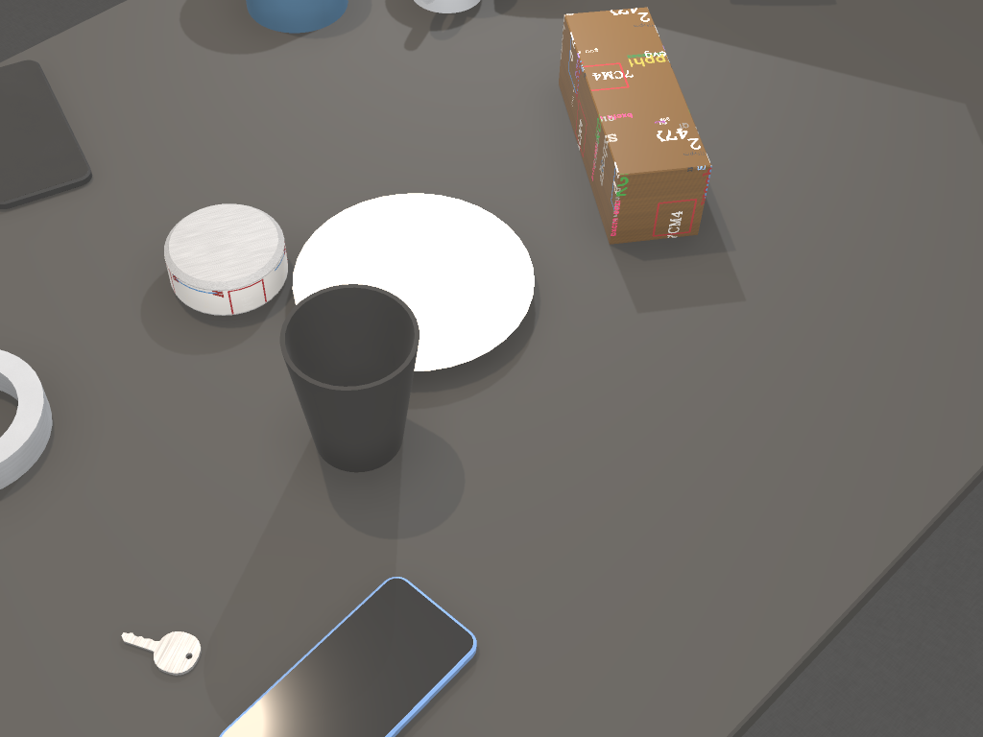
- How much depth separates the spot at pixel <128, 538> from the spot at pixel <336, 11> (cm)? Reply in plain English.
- I'd say 32.6 cm.
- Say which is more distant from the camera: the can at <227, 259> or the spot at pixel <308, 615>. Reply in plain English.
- The can at <227, 259> is further away.
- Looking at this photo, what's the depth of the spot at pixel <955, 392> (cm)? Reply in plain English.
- The camera is 91.3 cm from the spot at pixel <955, 392>.
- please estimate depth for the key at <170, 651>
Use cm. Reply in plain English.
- Looks like 77.3 cm.
